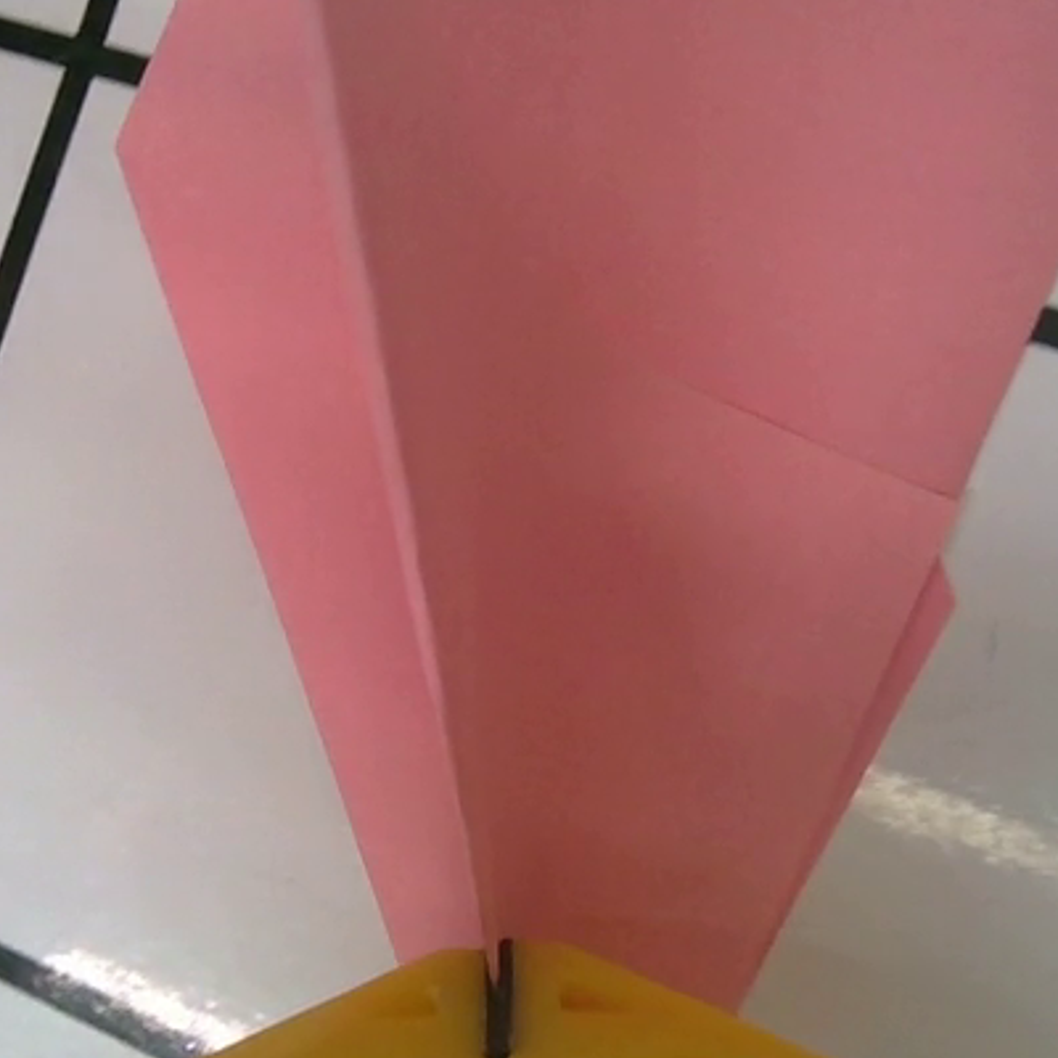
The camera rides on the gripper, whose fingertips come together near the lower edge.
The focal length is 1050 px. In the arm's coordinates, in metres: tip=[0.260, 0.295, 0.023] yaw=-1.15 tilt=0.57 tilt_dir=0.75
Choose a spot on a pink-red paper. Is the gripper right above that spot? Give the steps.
Pink-red paper: at (638, 427)
Spot straight below the gripper: (527, 970)
Error right in the picture ≈ 0.012 m
Error up in the picture ≈ 0.055 m
Picture right, in the arm's axes = (cos(yaw), sin(yaw)) = (cos(-1.15), sin(-1.15)) = (0.408, -0.913)
Picture up, in the arm's axes = (-sin(yaw), cos(yaw)) = (0.913, 0.408)
Move = error right * picture right + error up * picture up = 0.012 * (0.408, -0.913) + 0.055 * (0.913, 0.408) = (0.055, 0.011) m
Goal = tip + move = (0.260, 0.295) + (0.055, 0.011) = (0.315, 0.306) m
Distance to move = sqrt(0.055^2 + 0.011^2) = 0.056 m
Lined up (within 0.02 m)? 0.056 >= 0.02, so no
